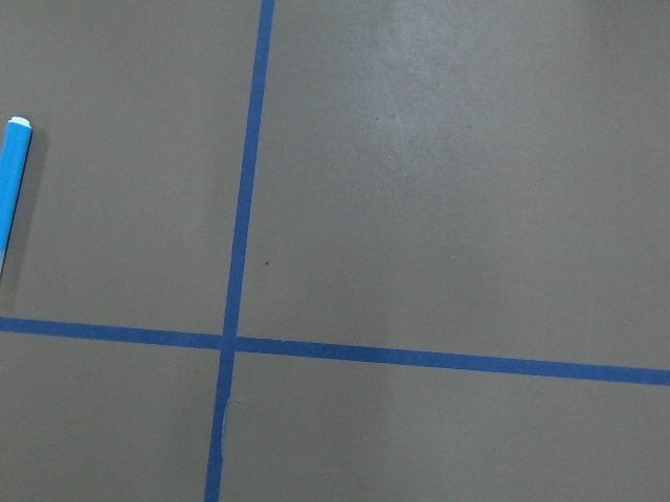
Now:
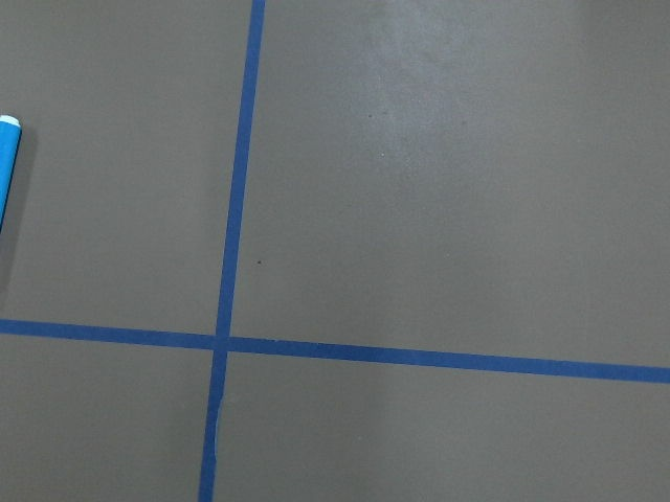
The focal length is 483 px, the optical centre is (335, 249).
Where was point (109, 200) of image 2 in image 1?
[118, 200]
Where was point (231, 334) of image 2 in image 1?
[239, 334]
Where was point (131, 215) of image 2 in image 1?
[140, 216]
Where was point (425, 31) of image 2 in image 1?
[432, 36]
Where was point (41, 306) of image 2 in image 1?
[50, 306]
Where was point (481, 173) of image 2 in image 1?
[486, 176]
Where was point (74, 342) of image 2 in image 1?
[83, 341]
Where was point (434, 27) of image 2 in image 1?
[441, 32]
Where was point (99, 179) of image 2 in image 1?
[109, 180]
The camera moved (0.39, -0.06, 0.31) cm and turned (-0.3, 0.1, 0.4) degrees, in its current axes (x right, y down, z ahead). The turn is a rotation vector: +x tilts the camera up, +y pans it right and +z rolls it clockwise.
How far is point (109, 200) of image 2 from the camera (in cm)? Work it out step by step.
In image 1: (118, 200)
Lens distortion: small
Without the rotation = (118, 200) rotated by (0.3, -0.1, -0.4) degrees = (117, 199)
Shift in x = 117 - 109 = 8 px, too small to triangulate
Depth ~ 34.8 cm
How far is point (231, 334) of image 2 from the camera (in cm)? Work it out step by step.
In image 1: (239, 334)
Lens distortion: small
Without the rotation = (239, 334) rotated by (0.3, -0.1, -0.4) degrees = (239, 332)
Shift in x = 239 - 231 = 8 px, too small to triangulate
Depth ~ 33.2 cm
